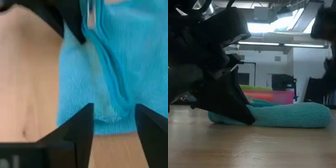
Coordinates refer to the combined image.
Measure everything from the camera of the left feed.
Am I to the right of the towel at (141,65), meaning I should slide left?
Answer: No
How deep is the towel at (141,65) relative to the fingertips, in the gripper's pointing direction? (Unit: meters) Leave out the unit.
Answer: 0.050
